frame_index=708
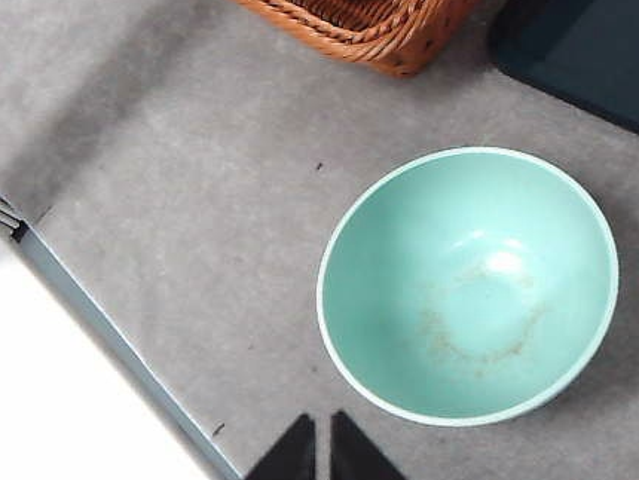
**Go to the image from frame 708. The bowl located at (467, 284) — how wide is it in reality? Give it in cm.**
Probably around 12.2cm.

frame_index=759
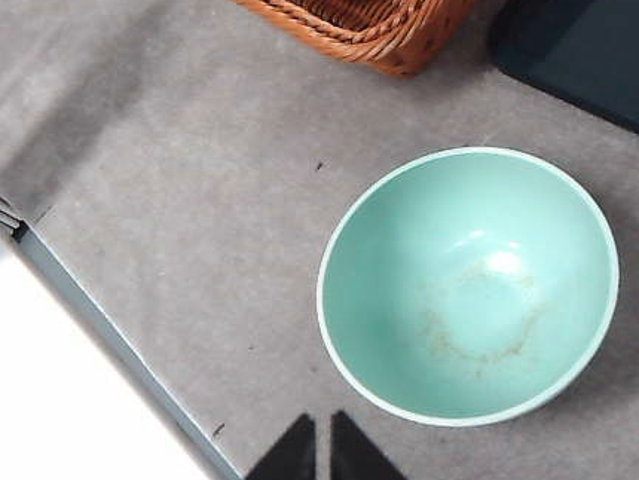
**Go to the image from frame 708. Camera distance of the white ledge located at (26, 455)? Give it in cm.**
About 38.9cm from the camera.

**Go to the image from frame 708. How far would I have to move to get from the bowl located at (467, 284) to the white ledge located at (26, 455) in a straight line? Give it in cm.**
Around 26.9cm.

